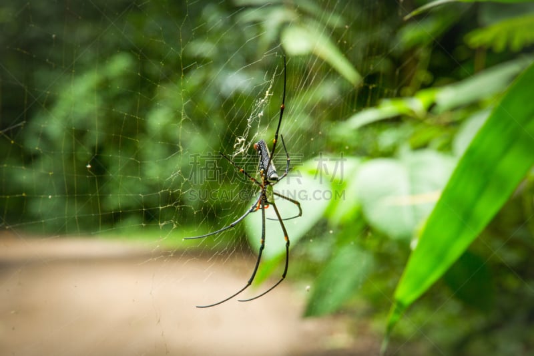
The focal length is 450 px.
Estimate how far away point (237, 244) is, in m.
0.338
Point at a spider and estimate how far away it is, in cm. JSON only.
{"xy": [263, 200], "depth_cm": 31.2}
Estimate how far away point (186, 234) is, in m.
0.289
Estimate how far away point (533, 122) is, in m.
0.182
